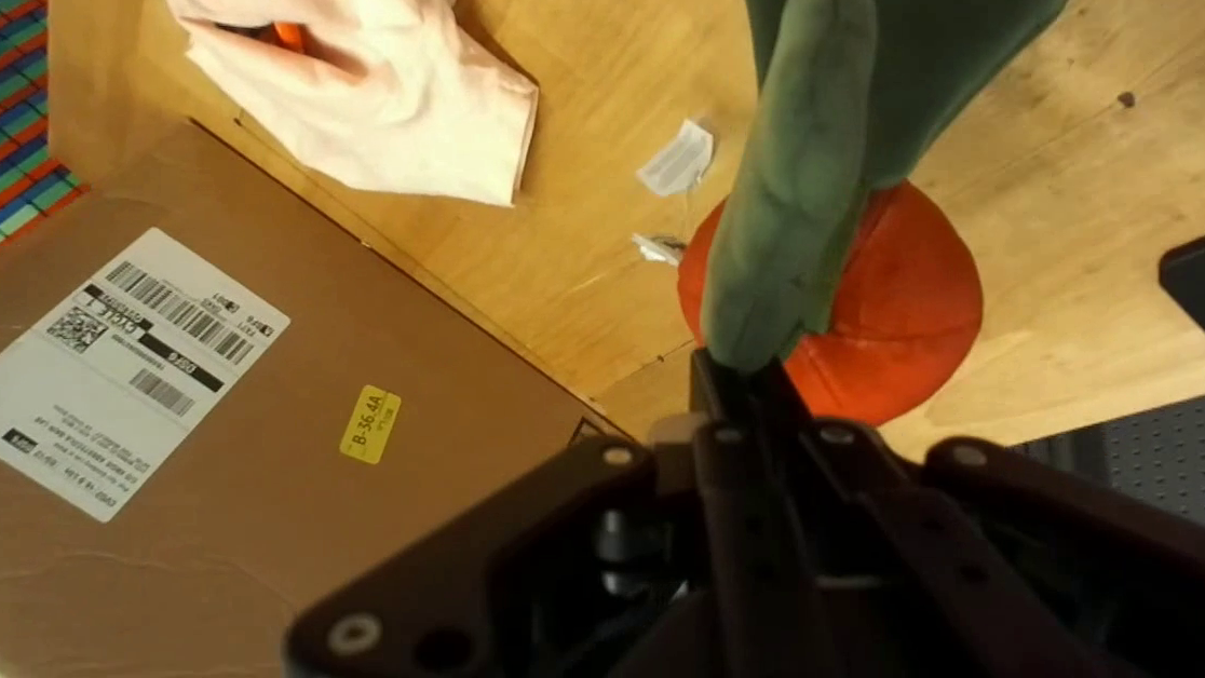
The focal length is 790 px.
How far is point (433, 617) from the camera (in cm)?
8.8
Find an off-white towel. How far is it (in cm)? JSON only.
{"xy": [396, 107], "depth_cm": 39.0}
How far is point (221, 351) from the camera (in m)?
0.47
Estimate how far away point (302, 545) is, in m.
0.45
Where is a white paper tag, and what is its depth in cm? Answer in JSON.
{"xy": [103, 384], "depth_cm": 43.3}
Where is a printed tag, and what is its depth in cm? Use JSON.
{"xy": [377, 406], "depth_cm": 50.5}
